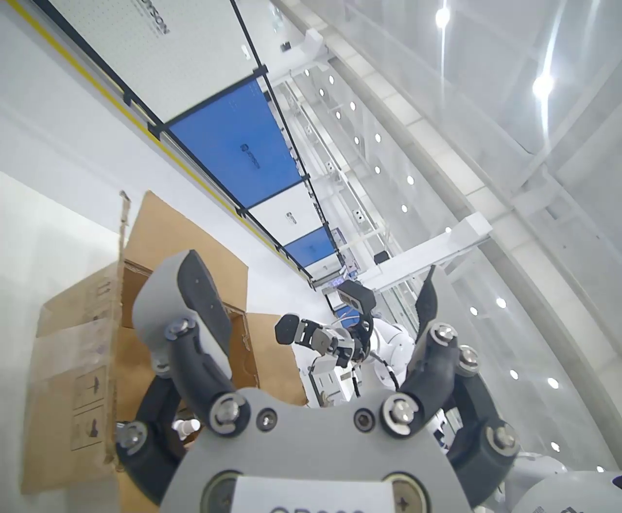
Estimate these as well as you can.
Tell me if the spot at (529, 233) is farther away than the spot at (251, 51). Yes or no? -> yes
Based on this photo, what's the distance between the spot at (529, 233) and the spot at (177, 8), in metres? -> 9.04
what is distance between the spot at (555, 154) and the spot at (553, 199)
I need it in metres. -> 1.37
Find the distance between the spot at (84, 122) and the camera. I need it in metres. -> 1.32
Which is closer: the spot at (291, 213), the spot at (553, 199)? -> spot at (291, 213)
